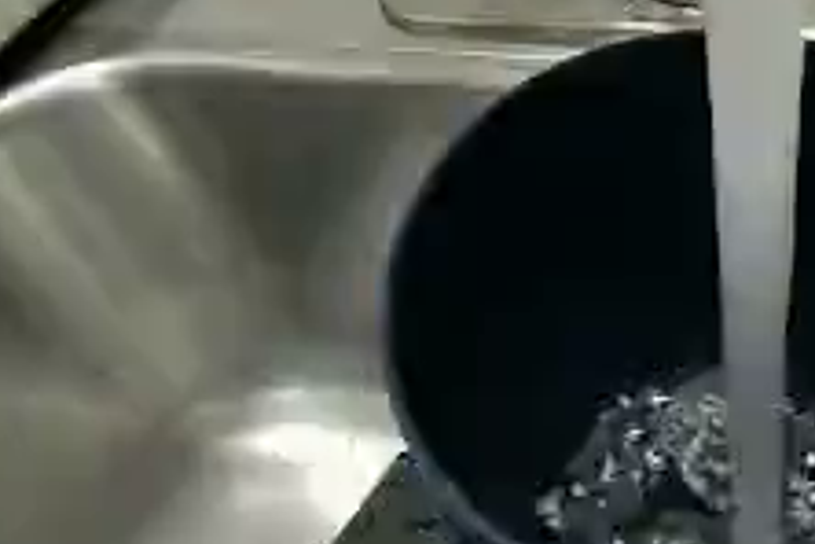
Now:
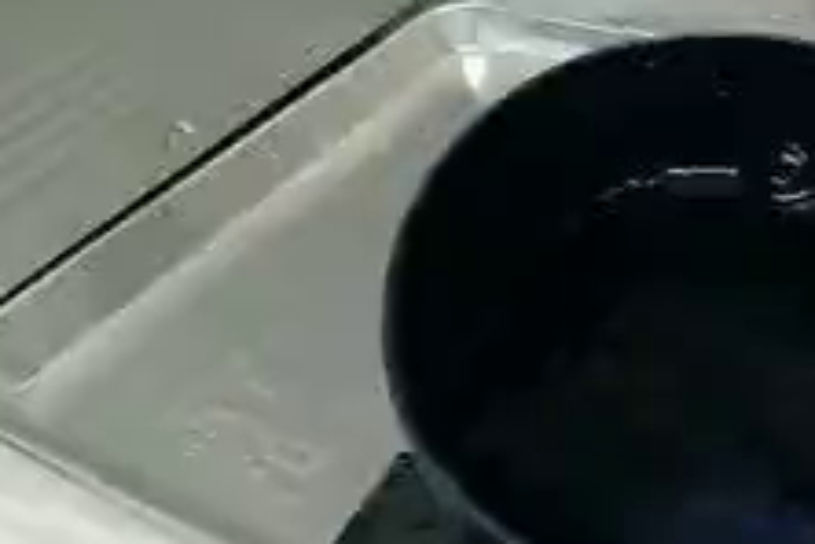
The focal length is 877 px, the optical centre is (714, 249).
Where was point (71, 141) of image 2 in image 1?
out of view
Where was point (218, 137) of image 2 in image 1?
out of view
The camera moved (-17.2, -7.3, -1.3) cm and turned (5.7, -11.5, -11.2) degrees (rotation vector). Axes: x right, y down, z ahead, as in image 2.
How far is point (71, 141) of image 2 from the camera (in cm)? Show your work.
Match in image 1: out of view, so can't triangulate
Estimated depth ≈ 34.7 cm
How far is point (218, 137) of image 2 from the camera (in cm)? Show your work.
Match in image 1: out of view, so can't triangulate
Estimated depth ≈ 40.9 cm
